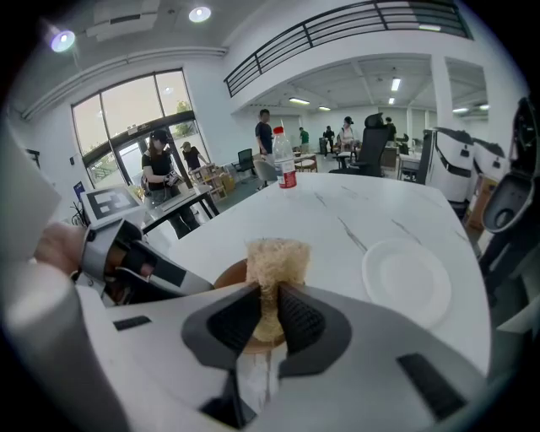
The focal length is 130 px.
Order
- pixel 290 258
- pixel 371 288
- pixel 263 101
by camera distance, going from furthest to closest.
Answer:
pixel 263 101
pixel 371 288
pixel 290 258

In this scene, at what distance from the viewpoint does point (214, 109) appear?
10.099 ft

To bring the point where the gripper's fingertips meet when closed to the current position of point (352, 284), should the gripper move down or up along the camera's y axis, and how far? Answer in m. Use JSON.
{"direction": "down", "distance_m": 0.042}

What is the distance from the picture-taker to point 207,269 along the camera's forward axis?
0.769ft

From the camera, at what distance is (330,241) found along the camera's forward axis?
0.760ft

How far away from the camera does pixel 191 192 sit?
1.082 m

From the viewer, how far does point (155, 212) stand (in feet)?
2.914

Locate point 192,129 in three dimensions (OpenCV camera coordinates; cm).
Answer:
(-243.5, -276.2, 310.1)

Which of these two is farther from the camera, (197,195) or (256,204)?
(197,195)

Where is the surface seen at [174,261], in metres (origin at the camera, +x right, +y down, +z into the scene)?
(-0.252, 0.111, 0.274)

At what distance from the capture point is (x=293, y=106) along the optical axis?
4253mm

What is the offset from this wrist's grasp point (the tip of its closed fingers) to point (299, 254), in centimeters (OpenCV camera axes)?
(3.2, -2.1, 0.3)

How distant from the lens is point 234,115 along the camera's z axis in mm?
3553

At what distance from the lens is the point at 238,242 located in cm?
29.1

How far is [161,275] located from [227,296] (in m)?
0.072

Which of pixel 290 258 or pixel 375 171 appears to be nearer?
pixel 290 258

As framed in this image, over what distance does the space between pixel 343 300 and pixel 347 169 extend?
173.6 centimetres

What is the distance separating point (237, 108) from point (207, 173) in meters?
2.528

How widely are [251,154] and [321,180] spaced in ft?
11.667

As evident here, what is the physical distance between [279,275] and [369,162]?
1681mm

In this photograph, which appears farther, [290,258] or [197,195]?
[197,195]

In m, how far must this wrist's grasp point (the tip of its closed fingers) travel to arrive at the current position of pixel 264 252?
0.023

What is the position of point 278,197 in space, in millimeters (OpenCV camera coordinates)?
(24, -79, 463)

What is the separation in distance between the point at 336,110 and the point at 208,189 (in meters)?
6.035

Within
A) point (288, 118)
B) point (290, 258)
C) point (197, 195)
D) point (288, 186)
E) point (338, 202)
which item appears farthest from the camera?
point (288, 118)

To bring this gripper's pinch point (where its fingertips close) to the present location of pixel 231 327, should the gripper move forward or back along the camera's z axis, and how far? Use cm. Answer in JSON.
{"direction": "back", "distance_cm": 4.3}

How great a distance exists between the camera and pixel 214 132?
3.327 metres
